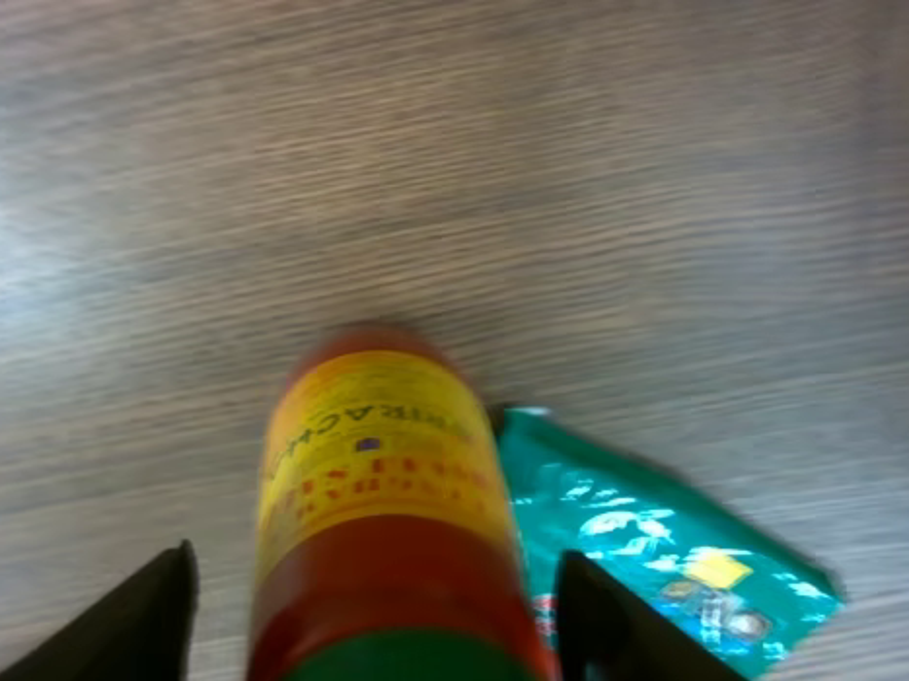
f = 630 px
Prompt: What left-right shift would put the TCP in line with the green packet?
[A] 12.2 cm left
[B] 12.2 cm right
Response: [B]

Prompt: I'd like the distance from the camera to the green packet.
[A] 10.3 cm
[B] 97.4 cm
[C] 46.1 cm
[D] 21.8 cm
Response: [D]

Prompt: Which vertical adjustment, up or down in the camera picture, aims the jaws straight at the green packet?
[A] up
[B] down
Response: [B]

